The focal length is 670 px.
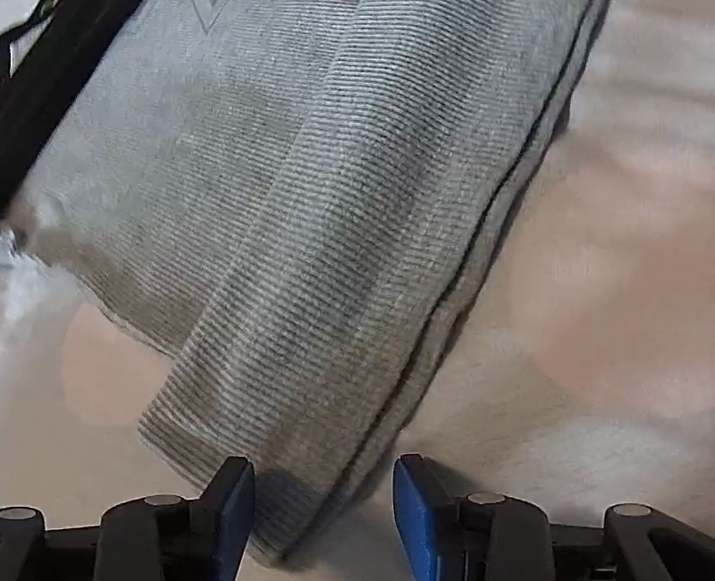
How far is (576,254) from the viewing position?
0.157 meters

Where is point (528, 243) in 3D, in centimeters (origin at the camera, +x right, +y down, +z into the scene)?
(4.3, -1.2, 16.5)

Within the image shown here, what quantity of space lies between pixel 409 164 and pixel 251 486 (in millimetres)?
97

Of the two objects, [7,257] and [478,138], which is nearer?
[478,138]

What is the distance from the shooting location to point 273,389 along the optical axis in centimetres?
17.0

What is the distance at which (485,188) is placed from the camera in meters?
0.174

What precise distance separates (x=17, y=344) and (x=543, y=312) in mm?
234

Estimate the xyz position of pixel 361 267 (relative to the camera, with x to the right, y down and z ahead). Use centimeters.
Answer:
(0.1, -0.6, 17.7)

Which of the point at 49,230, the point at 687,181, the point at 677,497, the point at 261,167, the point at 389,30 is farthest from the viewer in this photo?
the point at 49,230

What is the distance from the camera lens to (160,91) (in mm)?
287

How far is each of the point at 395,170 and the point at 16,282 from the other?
8.43 inches

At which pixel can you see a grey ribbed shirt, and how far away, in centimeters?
(351, 120), 19.2 centimeters

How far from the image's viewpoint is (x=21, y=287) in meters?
0.293

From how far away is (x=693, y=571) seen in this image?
0.081 metres

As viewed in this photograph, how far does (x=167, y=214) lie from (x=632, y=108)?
167 millimetres

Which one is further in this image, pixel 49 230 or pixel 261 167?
pixel 49 230

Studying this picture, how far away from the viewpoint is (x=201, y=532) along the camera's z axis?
103 mm

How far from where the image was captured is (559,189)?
166 millimetres
